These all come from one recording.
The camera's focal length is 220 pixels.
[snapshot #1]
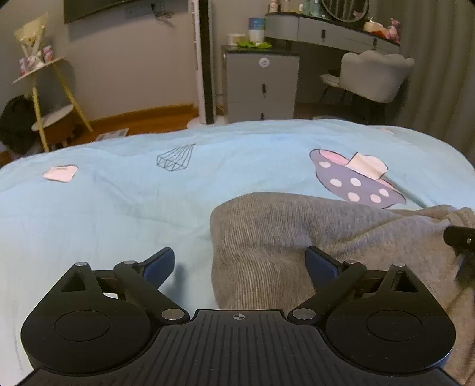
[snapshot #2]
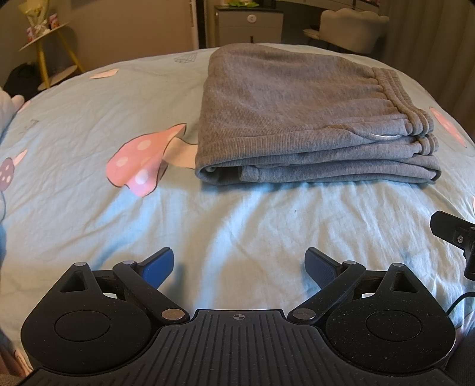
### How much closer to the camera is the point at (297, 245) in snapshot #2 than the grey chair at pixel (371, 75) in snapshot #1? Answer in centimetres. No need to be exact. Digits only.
70

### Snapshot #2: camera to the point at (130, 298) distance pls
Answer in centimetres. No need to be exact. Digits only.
7

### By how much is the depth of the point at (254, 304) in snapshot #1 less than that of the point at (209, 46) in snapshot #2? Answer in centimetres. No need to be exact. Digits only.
116

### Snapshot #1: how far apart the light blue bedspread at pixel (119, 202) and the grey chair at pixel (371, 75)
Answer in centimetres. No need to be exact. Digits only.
124

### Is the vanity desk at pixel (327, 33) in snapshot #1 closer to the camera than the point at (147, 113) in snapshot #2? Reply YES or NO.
NO

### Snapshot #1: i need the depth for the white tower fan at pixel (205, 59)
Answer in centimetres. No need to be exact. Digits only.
112

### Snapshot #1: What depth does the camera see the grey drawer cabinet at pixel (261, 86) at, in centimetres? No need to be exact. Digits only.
112

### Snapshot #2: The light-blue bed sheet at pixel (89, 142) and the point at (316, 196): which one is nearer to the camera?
point at (316, 196)

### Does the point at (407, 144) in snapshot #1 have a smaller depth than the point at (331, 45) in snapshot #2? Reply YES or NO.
YES

